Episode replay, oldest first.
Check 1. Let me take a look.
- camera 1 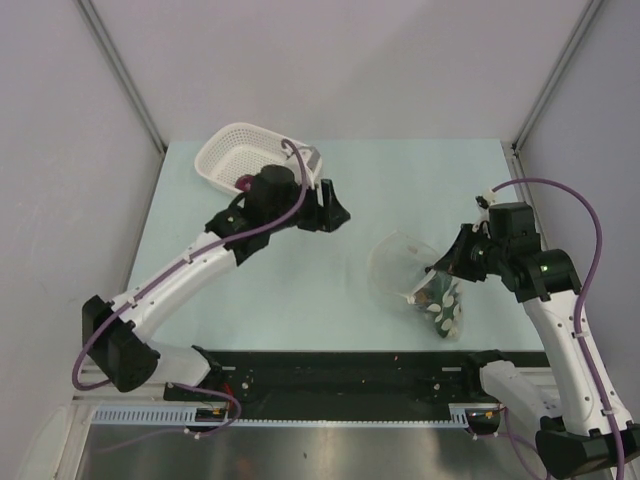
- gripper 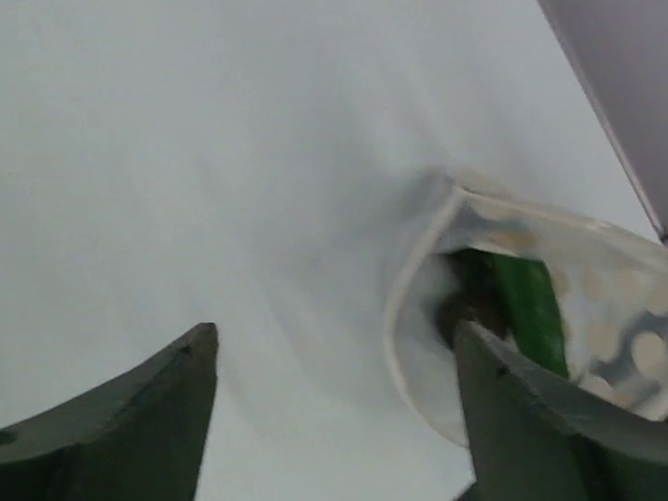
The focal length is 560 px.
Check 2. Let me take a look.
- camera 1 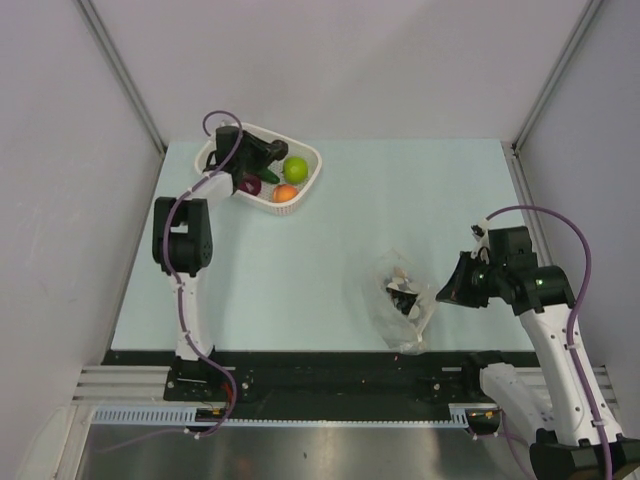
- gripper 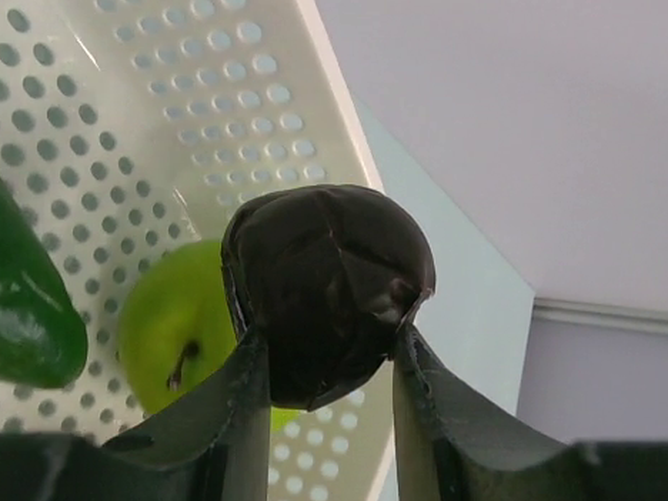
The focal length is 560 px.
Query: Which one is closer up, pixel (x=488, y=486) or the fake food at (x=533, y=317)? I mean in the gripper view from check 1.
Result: pixel (x=488, y=486)
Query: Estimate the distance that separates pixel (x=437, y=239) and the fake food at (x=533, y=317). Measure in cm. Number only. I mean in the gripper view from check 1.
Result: 10.4
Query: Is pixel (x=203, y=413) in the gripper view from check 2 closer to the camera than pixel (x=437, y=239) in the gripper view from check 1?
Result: Yes.
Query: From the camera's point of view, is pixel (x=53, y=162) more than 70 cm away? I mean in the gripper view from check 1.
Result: No.
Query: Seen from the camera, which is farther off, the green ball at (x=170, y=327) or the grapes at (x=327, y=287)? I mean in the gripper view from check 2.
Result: green ball
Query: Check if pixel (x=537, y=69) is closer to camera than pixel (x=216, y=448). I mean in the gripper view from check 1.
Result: No.
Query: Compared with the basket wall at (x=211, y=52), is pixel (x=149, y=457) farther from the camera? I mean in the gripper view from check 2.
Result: No.
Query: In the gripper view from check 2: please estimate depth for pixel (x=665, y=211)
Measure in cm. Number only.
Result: 45.3
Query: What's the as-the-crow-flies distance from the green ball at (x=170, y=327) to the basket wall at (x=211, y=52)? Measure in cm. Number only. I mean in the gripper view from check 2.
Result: 9.8
